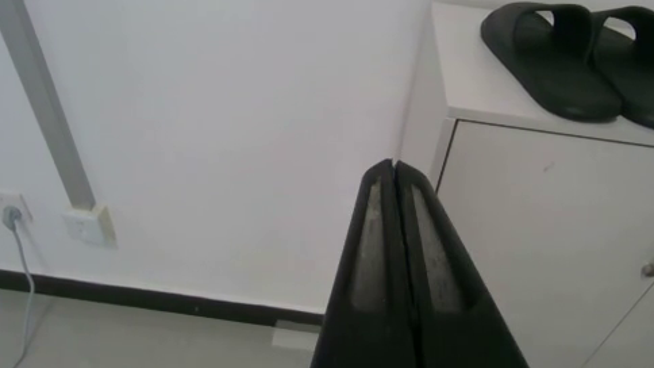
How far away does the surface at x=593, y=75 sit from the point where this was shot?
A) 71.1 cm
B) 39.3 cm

B

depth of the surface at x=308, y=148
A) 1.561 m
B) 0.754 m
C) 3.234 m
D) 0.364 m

B

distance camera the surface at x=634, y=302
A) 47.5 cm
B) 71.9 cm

A

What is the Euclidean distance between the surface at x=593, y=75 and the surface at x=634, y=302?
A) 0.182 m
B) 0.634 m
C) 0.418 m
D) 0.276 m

D

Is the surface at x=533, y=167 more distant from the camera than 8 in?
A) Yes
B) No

A

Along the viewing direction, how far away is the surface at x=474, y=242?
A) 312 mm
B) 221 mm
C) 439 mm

C

